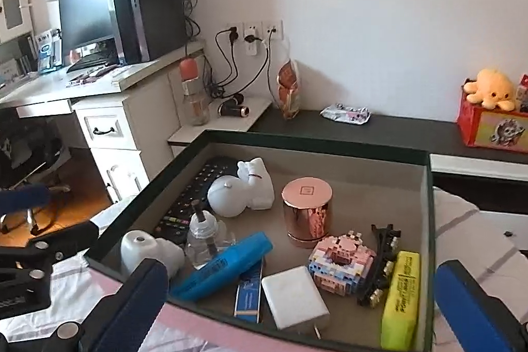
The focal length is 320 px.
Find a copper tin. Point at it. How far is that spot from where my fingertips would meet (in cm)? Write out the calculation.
Where the fingertips would meet: pixel (301, 260), depth: about 12.9 cm
Copper tin: pixel (306, 197), depth: about 28.2 cm
Ahead = object depth - fingertip depth = 28.2 - 12.9 = 15.3 cm
Right of the fingertips: about 0.6 cm
Down from the fingertips: about -1.5 cm
Total distance = sqrt(ahead^2 + right^2 + down^2) = sqrt(15.3^2 + 0.6^2 + (-1.5)^2) = 15.4 cm
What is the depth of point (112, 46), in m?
1.33
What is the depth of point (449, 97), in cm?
116.9
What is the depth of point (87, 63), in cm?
126.7
